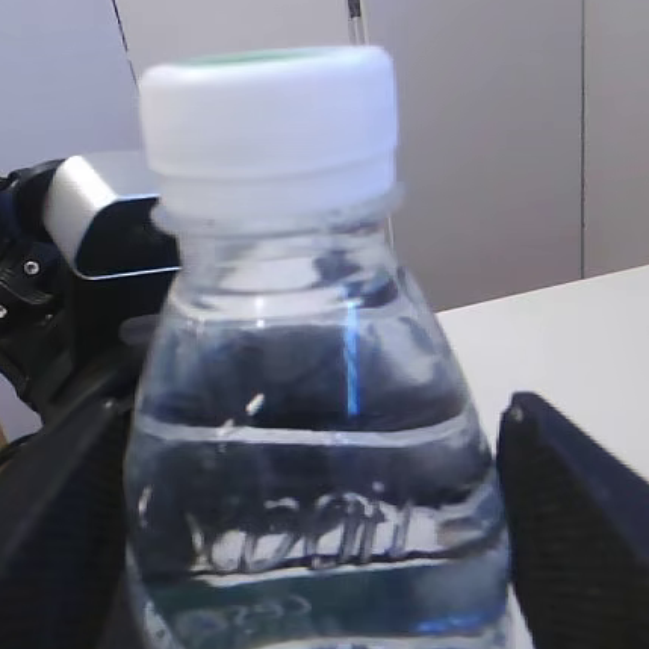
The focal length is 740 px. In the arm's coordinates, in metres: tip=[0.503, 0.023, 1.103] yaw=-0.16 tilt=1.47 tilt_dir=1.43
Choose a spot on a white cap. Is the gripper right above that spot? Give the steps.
White cap: at (270, 112)
Spot straight below the gripper: (307, 417)
Offset right in the picture ≈ 0.001 m
Offset up in the picture ≈ -0.001 m
Picture right, in the arm's axes = (cos(yaw), sin(yaw)) = (cos(-0.16), sin(-0.16)) = (0.987, -0.159)
Picture up, in the arm's axes = (-sin(yaw), cos(yaw)) = (0.159, 0.987)
Move = offset right · picture right + offset up · picture up = 0.001 · (0.987, -0.159) + (-0.001) · (0.159, 0.987) = (0.001, -0.001) m
Goal = tip + move = (0.503, 0.023) + (0.001, -0.001) = (0.504, 0.022) m
Length of the move = √(0.001² + (-0.001)²) = 0.001 m
Lined up (within 0.02 m)? 0.001 < 0.02, so yes
